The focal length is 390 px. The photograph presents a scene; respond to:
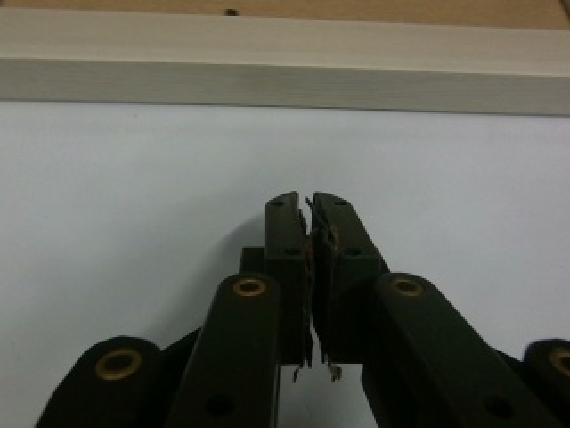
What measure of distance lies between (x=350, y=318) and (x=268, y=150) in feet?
0.310

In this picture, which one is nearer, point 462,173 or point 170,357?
point 170,357

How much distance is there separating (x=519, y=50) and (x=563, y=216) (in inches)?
2.79

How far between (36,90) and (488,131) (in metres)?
0.194

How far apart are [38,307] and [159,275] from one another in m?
0.040

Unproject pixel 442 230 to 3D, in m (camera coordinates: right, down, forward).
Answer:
(0.060, 0.006, 0.149)

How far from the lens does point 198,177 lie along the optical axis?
0.497 ft

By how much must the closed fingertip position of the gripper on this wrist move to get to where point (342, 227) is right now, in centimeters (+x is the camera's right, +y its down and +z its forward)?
(0.8, -0.5, -2.5)

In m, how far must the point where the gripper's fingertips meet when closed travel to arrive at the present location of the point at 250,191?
0.044

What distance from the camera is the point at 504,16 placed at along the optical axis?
195mm

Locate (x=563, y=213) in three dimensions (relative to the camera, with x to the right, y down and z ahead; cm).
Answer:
(11.0, 0.0, 15.6)

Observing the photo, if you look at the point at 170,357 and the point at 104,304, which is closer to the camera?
the point at 170,357

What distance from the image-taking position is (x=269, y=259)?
0.078 m

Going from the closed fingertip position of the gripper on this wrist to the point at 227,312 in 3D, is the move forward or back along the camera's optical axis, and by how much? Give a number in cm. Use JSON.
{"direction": "back", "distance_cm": 4.9}

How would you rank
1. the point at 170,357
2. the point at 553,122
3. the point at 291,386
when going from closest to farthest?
the point at 170,357, the point at 291,386, the point at 553,122

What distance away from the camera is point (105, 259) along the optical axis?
13.3 cm

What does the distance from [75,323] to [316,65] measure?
127mm

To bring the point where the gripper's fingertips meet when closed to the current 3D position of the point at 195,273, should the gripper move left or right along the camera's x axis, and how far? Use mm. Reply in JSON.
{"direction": "left", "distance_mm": 36}

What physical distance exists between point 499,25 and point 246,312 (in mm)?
200

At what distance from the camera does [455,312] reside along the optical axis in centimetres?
6.6

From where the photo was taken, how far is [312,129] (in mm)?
166

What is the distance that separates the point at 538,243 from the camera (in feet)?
0.491

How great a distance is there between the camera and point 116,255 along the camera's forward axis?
13.4 cm

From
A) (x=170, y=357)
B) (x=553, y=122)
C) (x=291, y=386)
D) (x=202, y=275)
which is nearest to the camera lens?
(x=170, y=357)

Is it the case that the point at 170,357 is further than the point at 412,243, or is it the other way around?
the point at 412,243

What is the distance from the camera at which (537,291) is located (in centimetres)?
14.1

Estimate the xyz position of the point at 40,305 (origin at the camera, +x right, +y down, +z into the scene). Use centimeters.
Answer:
(-8.1, 3.1, 12.4)
